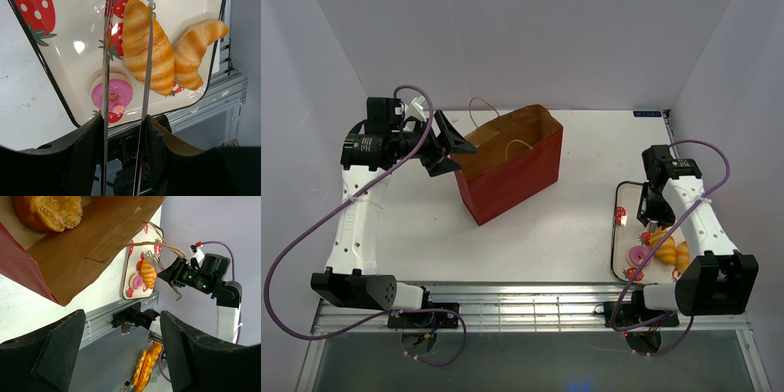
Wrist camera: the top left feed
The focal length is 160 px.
Estimate the straight-line distance from the gripper tips to the strawberry tray at pixel [73, 73]. (Unit: inches)
Answer:
Roughly 5.4 inches.
Is the pink doughnut at pixel [112, 91] inside 6 inches of the manipulator's finger tips?
Answer:
Yes
